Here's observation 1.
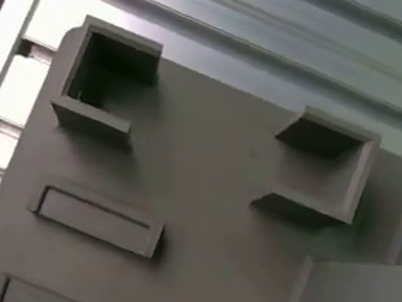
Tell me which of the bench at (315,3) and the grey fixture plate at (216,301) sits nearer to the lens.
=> The grey fixture plate
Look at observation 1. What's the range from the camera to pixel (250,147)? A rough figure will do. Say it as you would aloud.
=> Twenty-six centimetres
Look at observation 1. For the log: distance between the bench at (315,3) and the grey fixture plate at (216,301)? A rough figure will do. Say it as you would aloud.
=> Fifteen centimetres
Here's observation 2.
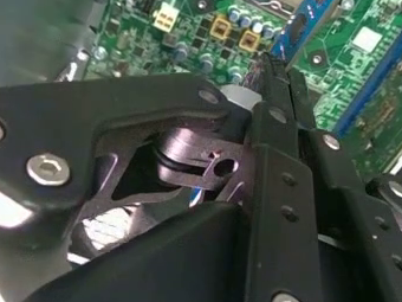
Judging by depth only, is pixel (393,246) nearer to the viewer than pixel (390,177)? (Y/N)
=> Y
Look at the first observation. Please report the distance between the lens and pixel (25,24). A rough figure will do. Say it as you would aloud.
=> Twenty-six centimetres
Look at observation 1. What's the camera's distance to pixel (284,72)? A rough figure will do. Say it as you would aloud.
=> Twenty-eight centimetres
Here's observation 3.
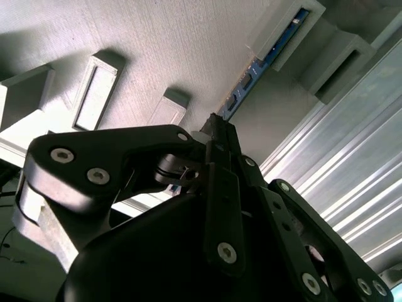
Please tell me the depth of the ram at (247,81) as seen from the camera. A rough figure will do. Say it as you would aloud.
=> Fifteen centimetres
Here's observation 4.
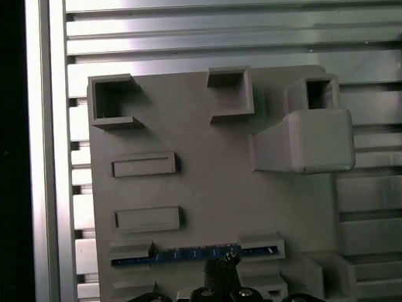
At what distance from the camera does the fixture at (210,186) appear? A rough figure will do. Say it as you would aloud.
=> Twenty-seven centimetres
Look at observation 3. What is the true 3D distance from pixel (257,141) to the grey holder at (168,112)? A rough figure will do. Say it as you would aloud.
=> Seven centimetres
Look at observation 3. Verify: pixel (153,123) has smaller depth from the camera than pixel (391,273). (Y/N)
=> Y
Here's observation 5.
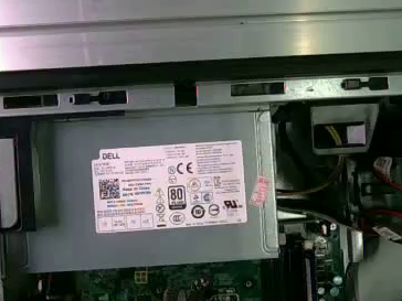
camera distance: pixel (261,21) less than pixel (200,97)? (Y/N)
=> N
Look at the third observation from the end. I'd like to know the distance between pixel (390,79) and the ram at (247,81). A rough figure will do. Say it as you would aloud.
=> Ten centimetres
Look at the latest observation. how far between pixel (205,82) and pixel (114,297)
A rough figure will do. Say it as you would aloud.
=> Twenty-three centimetres
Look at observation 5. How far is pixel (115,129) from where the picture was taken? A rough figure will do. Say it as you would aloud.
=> Twenty-two centimetres
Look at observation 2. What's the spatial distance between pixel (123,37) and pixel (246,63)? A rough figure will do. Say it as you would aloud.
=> Seven centimetres
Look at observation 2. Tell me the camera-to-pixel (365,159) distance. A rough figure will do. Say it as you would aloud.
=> Twenty-five centimetres
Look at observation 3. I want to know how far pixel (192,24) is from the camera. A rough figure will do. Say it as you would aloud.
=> Fourteen centimetres
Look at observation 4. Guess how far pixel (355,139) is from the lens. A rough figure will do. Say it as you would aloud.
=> Twenty-eight centimetres
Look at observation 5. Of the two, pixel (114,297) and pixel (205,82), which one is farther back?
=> Pixel (114,297)
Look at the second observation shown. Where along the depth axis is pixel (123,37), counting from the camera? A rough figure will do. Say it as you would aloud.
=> Twenty-eight centimetres
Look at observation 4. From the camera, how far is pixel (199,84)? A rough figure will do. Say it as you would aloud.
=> Twenty-seven centimetres
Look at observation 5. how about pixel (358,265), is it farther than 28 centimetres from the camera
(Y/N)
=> Y
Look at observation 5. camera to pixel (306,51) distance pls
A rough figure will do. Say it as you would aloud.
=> Thirty-nine centimetres
